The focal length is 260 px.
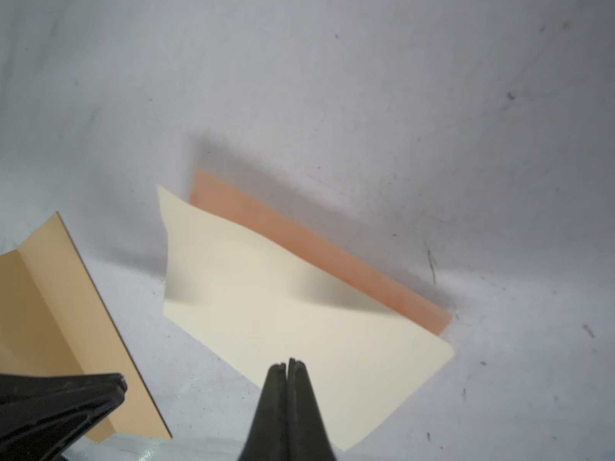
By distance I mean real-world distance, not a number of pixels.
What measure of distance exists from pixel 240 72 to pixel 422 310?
4.84 inches

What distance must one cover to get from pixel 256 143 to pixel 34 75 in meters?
0.175

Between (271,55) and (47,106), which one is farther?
(47,106)

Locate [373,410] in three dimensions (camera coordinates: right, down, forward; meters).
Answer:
(0.033, 0.086, 0.136)

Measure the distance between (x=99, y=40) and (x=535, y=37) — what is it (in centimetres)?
19.2

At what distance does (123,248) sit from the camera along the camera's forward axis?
0.571 ft

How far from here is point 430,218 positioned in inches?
4.02

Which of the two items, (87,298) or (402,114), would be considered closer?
(402,114)

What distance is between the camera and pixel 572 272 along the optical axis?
0.092 metres

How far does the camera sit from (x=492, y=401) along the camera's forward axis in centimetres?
11.3

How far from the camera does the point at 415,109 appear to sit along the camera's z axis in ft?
0.308

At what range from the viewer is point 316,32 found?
0.097 meters

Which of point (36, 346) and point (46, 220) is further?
point (36, 346)

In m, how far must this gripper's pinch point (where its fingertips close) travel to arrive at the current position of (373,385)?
0.057

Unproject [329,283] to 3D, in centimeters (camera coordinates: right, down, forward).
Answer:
(1.0, 2.4, 12.5)

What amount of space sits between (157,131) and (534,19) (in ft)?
0.516

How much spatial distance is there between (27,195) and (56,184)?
53mm

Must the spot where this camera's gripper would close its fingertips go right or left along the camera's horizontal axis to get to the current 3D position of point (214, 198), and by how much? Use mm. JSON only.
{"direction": "left", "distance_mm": 43}

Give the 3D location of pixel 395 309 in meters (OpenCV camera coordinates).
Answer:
(0.038, 0.032, 0.117)

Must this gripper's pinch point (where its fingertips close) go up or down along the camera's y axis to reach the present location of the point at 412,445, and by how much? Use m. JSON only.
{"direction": "down", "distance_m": 0.049}

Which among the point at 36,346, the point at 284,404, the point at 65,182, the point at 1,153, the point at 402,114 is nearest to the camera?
the point at 284,404

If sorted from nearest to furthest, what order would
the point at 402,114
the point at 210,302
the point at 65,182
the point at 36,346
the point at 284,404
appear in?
1. the point at 284,404
2. the point at 402,114
3. the point at 210,302
4. the point at 65,182
5. the point at 36,346

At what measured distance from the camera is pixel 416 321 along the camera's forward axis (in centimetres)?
11.5

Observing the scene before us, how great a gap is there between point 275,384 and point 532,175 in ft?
0.337

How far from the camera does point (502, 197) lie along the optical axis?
3.64 inches

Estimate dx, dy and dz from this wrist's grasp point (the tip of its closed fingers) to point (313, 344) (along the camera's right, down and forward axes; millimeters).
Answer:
(9, 6, 43)

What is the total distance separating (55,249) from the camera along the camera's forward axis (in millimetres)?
211
